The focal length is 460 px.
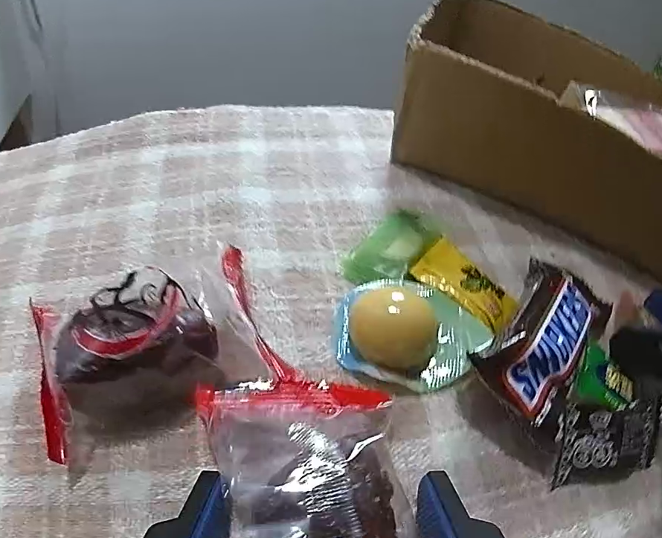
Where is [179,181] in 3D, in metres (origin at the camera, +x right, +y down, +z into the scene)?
(-0.066, -0.041, 0.194)

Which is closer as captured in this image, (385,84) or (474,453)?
(474,453)

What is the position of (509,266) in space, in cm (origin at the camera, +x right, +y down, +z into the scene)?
(7.4, -0.3, 18.2)

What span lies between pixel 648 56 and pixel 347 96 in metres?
0.62

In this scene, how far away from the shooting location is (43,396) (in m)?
0.10

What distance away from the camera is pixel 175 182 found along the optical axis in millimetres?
193

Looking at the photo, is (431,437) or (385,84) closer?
(431,437)

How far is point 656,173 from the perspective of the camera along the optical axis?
0.509ft

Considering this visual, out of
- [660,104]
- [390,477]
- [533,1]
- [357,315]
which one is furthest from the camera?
[533,1]

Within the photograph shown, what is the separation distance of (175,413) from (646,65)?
3.311 feet

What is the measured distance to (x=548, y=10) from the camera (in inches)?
23.93

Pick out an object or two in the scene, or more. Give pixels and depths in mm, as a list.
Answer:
- dark snack (332, 524): 97 mm
- box (556, 152): 175 mm

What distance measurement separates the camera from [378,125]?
9.57 inches

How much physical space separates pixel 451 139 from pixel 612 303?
102mm

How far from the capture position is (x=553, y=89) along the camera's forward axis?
11.62 inches

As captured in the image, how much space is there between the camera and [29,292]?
149 millimetres

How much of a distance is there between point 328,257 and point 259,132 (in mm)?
91

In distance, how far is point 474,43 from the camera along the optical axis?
298mm
